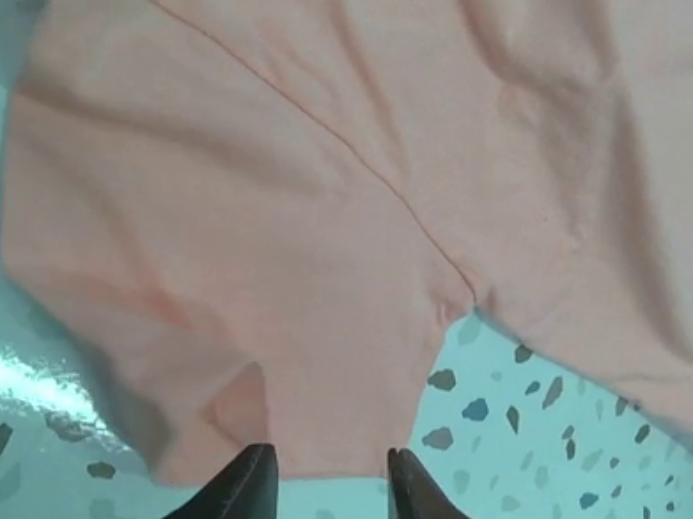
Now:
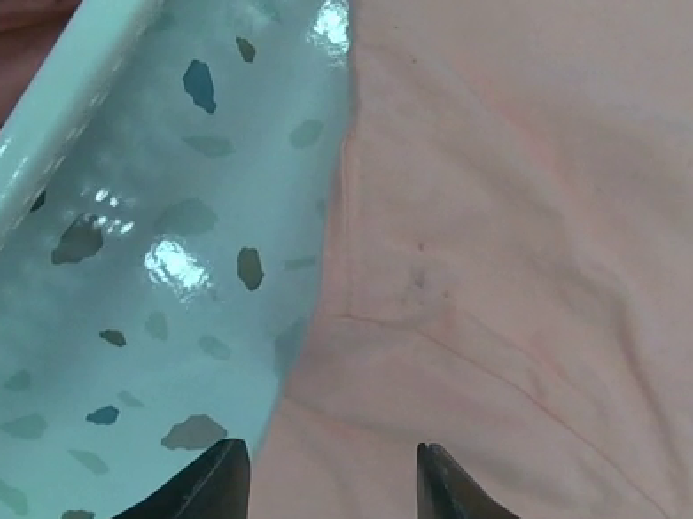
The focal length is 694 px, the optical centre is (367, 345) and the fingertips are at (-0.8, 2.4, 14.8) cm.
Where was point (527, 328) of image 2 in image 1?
[256, 13]
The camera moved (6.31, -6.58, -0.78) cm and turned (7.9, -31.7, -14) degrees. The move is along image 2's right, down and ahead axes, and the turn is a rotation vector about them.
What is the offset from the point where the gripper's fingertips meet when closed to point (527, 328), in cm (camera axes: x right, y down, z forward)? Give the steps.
Same point in image 1: (256, 13)
Lens distortion: small
Without the rotation = (256, 13) rotated by (-7.9, 31.7, 14) degrees = (727, 131)
Shift in x = 727 − 527 = 200 px
Pixels from centre = 727 − 367 = 360 px
Depth = (focal length × move right − pixels from centre × move ahead) ÷ shift = (694 × 6.31 − 360 × (-0.78)) ÷ 200 = (4379.14 − (-280.8)) ÷ 200 = 4659.94 ÷ 200 = 23.3 cm
Right of the camera = (x − centre x) × depth ÷ focal length = (527 − 367) × 23.3 ÷ 694 = 5.4 cm
Down from the camera = (y − centre y) × depth ÷ focal length = (328 − 345) × 23.3 ÷ 694 = -0.6 cm
Offset = (right, down, depth) − fingertips = (5.4, -0.6, 23.3) − (-0.8, 2.4, 14.8) = (6.2, -3.0, 8.5) cm
Between the fingers? no
